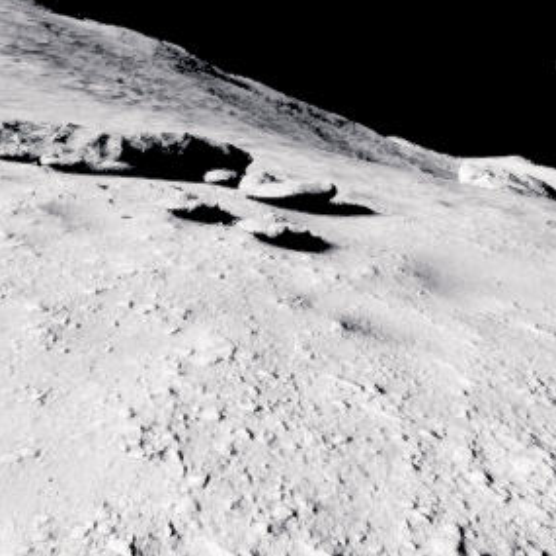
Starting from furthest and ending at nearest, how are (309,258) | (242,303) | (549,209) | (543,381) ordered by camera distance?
(549,209) → (309,258) → (242,303) → (543,381)

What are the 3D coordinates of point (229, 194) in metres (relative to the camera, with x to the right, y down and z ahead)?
(-0.55, -0.94, 6.73)

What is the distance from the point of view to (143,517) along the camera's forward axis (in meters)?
1.82

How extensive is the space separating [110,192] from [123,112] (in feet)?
47.4

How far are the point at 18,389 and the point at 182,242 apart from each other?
7.41 ft

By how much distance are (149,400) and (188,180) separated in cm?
521

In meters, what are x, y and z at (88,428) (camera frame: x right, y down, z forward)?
(-0.64, 0.49, 2.16)

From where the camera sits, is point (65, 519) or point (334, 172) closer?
point (65, 519)

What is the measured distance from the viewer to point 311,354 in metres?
2.92

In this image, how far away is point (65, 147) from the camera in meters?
7.15

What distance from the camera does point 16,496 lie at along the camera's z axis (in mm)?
1816

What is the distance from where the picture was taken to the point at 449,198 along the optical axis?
9.22 m

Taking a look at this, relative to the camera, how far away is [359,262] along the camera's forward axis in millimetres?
4641

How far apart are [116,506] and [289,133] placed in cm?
6110

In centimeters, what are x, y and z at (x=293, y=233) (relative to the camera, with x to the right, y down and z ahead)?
(10, -36, 476)

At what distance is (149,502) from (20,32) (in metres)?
61.4

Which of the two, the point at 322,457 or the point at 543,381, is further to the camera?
the point at 543,381

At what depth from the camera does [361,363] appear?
2.91 meters

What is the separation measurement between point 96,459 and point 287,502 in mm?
595

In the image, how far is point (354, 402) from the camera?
2.56 metres

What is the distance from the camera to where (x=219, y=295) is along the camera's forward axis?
11.5 ft

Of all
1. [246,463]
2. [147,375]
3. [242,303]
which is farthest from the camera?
[242,303]

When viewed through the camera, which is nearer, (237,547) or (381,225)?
(237,547)
